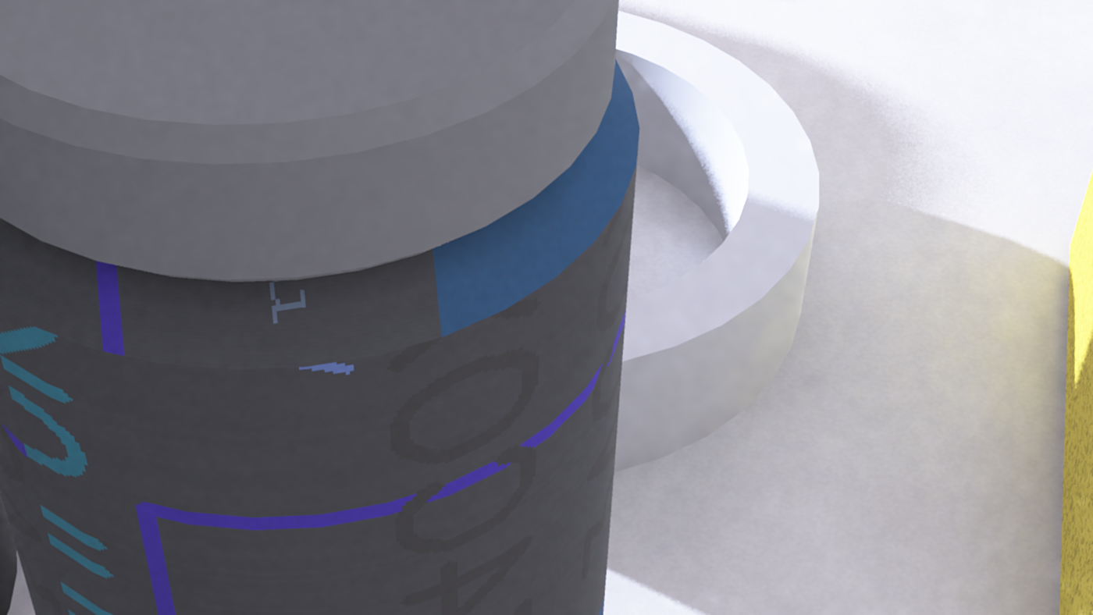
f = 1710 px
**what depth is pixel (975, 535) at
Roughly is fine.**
Looks like 26 cm.

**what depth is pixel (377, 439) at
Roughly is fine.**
Looks like 14 cm.

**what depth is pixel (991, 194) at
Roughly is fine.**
Looks like 32 cm.

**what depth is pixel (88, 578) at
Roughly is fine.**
Looks like 16 cm.

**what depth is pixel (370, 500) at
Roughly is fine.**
Looks like 15 cm.

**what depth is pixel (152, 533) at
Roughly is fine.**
Looks like 15 cm.

